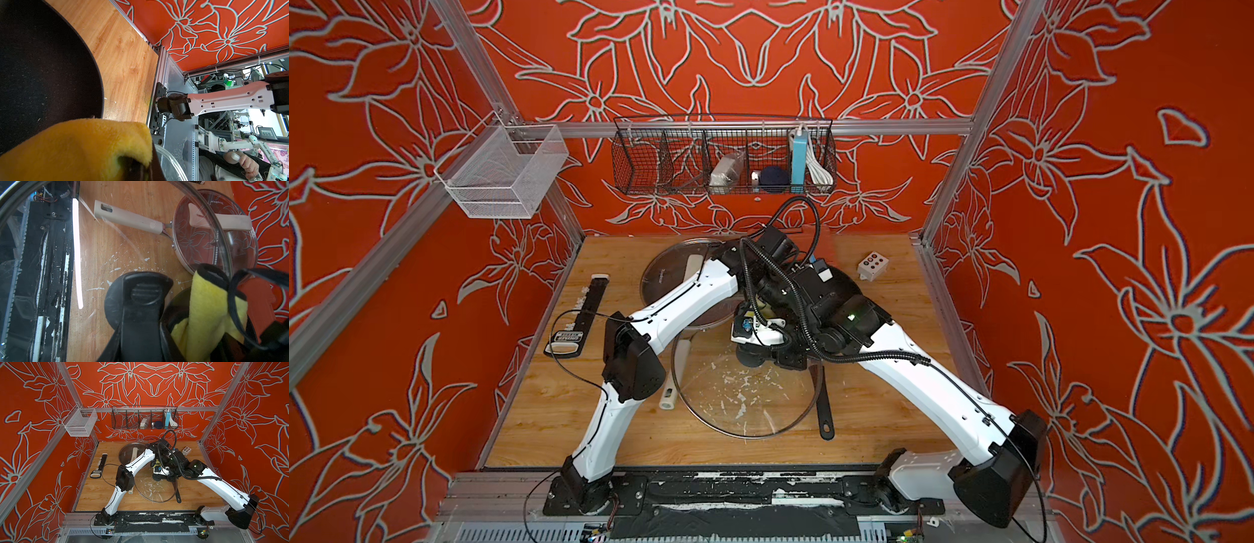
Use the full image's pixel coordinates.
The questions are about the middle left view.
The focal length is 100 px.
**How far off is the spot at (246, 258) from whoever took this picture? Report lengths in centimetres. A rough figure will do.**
34 cm

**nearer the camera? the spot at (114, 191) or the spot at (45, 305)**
The spot at (45, 305)

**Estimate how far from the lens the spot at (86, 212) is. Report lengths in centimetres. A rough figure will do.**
34 cm

